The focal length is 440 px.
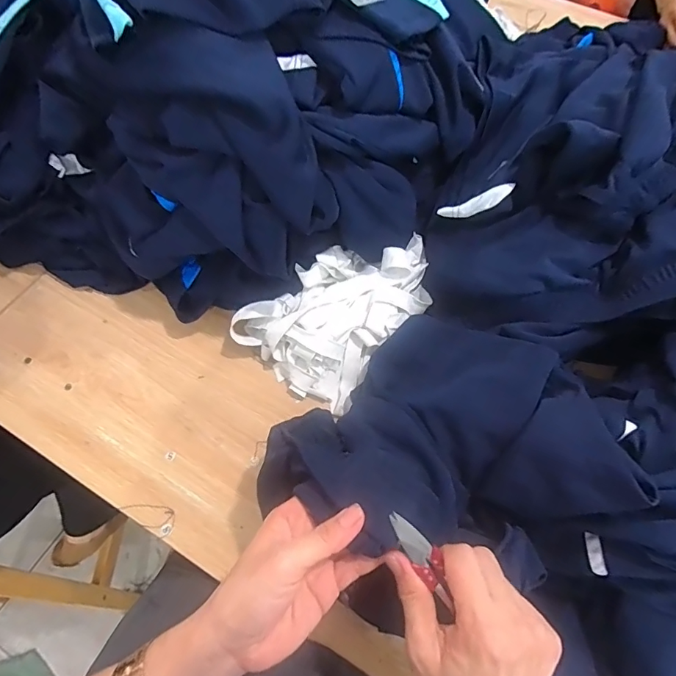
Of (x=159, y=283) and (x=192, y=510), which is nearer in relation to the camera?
(x=192, y=510)

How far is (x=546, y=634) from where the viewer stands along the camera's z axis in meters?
0.26

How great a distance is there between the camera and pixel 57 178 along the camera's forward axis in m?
0.52

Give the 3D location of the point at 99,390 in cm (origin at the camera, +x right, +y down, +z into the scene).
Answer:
(-28.0, 6.2, 52.3)

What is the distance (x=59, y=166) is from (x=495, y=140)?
0.53 m

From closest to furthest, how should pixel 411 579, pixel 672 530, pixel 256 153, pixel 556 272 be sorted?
pixel 411 579 → pixel 672 530 → pixel 256 153 → pixel 556 272

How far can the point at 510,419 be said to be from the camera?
0.41 m

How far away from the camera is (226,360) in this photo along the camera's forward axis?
1.799 feet

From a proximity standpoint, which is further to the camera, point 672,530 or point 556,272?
point 556,272

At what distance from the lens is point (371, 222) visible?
1.703 feet

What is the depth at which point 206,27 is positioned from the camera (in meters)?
0.40

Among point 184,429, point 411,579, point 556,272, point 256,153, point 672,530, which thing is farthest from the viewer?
point 184,429

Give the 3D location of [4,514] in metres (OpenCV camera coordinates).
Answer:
(-0.434, 0.230, 0.578)

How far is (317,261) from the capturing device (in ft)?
1.75

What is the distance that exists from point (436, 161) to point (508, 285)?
0.640ft

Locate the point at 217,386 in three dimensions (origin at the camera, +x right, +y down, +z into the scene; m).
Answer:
(-0.144, 0.058, 0.532)

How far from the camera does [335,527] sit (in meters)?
0.28

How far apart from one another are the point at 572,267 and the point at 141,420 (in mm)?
501

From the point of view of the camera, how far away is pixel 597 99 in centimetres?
52.7

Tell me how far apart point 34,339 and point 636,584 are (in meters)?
0.68

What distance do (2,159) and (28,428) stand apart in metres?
0.30

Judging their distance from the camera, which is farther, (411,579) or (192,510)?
(192,510)

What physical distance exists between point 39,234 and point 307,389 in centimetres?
38.5
